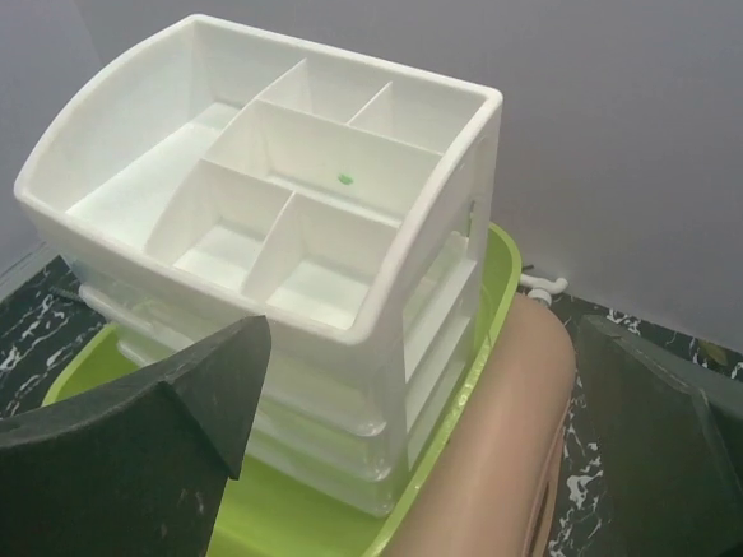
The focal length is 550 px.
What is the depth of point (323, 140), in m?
0.333
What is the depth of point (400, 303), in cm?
26.9
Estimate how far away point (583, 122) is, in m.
0.682
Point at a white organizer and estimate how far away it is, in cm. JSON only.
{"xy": [254, 180], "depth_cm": 30.7}
